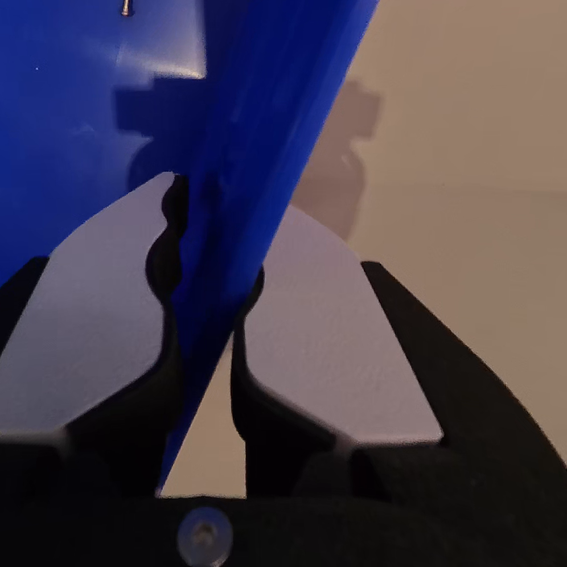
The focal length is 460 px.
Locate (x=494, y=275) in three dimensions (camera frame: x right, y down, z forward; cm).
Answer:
(8.8, -0.6, 21.7)

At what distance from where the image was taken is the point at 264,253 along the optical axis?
9.2cm

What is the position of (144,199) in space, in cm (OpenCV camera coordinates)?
(-3.4, -2.1, 10.6)

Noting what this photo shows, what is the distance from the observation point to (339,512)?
57 millimetres

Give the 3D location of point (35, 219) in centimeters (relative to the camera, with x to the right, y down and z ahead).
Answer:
(-10.7, -2.7, 18.0)

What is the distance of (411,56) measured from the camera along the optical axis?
6.40 inches

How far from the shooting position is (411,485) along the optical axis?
0.065 meters

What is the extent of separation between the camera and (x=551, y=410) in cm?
26.4

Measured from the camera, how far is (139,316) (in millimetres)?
78

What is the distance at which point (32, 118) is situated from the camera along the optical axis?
0.158 m

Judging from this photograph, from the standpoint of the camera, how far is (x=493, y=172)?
0.623 feet

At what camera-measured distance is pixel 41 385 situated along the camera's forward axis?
0.216 feet
